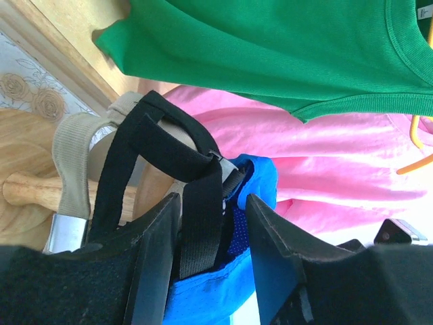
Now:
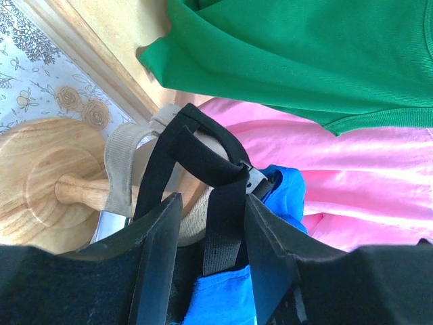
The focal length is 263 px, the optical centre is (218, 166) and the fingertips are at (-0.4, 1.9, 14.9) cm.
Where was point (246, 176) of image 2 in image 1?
[219, 168]
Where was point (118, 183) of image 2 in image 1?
[72, 181]
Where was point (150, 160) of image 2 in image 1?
[109, 154]
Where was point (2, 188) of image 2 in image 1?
out of view
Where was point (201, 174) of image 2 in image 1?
[168, 167]
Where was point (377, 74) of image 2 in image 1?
[342, 60]
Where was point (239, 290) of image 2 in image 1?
[219, 291]
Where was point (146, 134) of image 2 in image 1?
[102, 125]
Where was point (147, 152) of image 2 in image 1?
[105, 145]
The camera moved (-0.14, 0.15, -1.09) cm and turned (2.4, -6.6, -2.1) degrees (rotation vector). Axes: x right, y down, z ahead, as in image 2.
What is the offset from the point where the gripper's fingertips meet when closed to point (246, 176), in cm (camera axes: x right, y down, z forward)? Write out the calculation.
In image 1: (219, 168)
Lens distortion: small
Without the rotation = (219, 168) rotated by (-2.4, 6.6, 2.1) degrees = (249, 180)
Parallax in y = 180 - 176 = 4 px, too small to triangulate
Depth ≈ 14.4 cm
Right of the camera = (x - centre x) · depth / focal length = (246 - 218) · 14.4 / 263 = 1.5 cm
Down from the camera = (y - centre y) · depth / focal length = (176 - 166) · 14.4 / 263 = 0.5 cm
Offset = (right, down, depth) - fingertips = (1.5, 0.5, 14.4) - (-0.4, 1.9, 14.9) = (1.9, -1.4, -0.5) cm
Between the fingers? maybe
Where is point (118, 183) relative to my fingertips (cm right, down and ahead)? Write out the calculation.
In image 1: (72, 181)
Lens distortion: small, but the point shifts too little to triangulate reliably
Depth ≈ 14.5 cm
Right of the camera = (x - centre x) · depth / focal length = (118 - 218) · 14.5 / 263 = -5.5 cm
Down from the camera = (y - centre y) · depth / focal length = (183 - 166) · 14.5 / 263 = 0.9 cm
Offset = (right, down, depth) - fingertips = (-5.5, 0.9, 14.5) - (-0.4, 1.9, 14.9) = (-5.1, -1.0, -0.4) cm
Between the fingers? no
